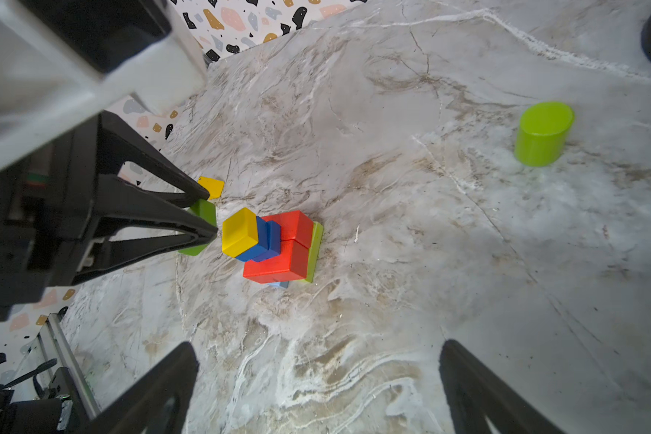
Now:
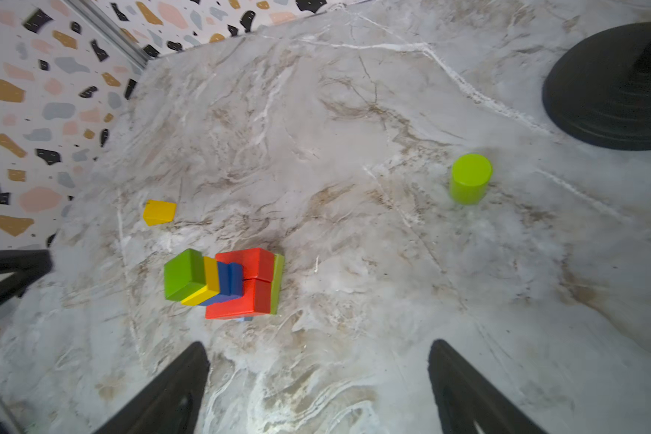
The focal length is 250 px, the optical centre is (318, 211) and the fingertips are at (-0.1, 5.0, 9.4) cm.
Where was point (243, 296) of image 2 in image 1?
[281, 255]
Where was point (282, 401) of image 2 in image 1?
[314, 370]
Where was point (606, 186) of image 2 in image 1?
out of view
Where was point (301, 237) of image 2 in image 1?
[341, 208]
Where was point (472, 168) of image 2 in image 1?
[546, 116]
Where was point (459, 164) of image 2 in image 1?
[528, 115]
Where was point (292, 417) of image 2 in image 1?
[323, 387]
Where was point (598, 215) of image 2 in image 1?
out of view
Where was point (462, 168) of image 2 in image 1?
[533, 118]
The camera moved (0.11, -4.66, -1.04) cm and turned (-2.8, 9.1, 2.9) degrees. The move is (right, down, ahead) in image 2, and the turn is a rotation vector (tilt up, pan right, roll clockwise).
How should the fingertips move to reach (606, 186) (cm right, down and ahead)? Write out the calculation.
Same point in image 1: out of view, so can't triangulate
Estimated depth ≈ 19.9 cm
Right of the camera = (x − centre x) × depth / focal length = (606 − 318) × 19.9 / 250 = 22.9 cm
Down from the camera = (y − centre y) × depth / focal length = (186 − 211) × 19.9 / 250 = -2.0 cm
From the fingertips = (right, down, depth) − fingertips = (22.9, -2.0, 19.9) − (-0.1, 5.0, 9.4) = (23.0, -7.0, 10.5) cm
Between the fingers? no
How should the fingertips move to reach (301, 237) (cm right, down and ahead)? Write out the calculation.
Same point in image 1: (341, 208)
Lens distortion: small
Corrected for the turn = (341, 208) rotated by (2.8, -9.1, -2.9) degrees = (301, 196)
Shift in y = 196 − 237 = -41 px
Pixels from centre = 196 − 211 = -15 px
Depth = (focal length × move down − pixels from centre × move ahead) / shift = (250 × (-4.66) − (-15) × (-1.04)) / (-41) = (-1165 − 15.6) / (-41) = -1180.6 / (-41) = 28.8 cm
Right of the camera = (x − centre x) × depth / focal length = (301 − 318) × 28.8 / 250 = -2.0 cm
Down from the camera = (y − centre y) × depth / focal length = (237 − 211) × 28.8 / 250 = 3.0 cm
From the fingertips = (right, down, depth) − fingertips = (-2.0, 3.0, 28.8) − (-0.1, 5.0, 9.4) = (-1.9, -2.0, 19.4) cm
Between the fingers? no
